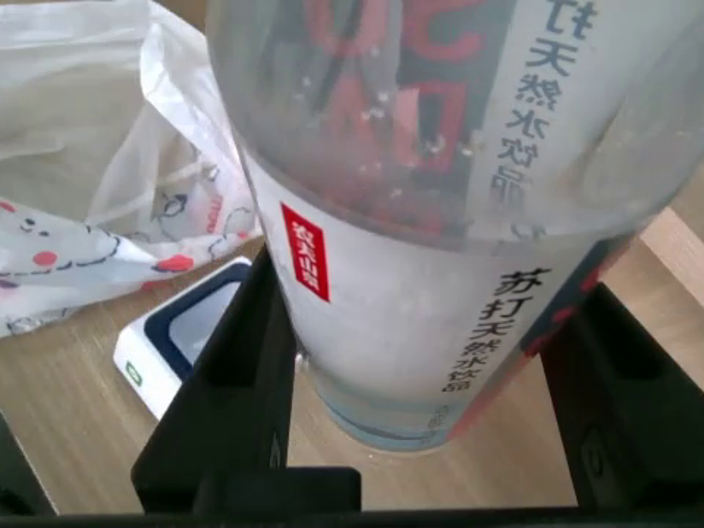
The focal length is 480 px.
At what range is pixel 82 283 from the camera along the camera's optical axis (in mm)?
338

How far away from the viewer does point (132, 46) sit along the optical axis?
439 millimetres

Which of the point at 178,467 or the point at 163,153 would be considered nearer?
the point at 178,467

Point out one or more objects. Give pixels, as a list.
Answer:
- bottle [471,206]

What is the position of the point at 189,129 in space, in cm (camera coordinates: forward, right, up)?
(37.9, -12.7, 10.6)

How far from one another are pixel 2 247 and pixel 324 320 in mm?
318

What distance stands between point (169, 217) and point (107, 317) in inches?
4.14

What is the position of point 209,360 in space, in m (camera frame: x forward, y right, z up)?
(0.082, -0.024, -0.016)

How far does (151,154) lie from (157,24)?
0.115m

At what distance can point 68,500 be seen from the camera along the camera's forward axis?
1.021 ft

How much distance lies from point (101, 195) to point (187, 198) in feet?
0.230

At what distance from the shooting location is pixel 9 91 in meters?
0.400

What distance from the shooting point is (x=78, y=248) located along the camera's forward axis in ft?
1.106

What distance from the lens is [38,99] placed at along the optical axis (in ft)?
1.366

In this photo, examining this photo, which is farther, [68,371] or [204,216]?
[204,216]

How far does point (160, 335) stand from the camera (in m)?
0.328

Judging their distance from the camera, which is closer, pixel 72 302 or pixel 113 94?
pixel 72 302

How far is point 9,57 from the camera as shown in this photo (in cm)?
38.8
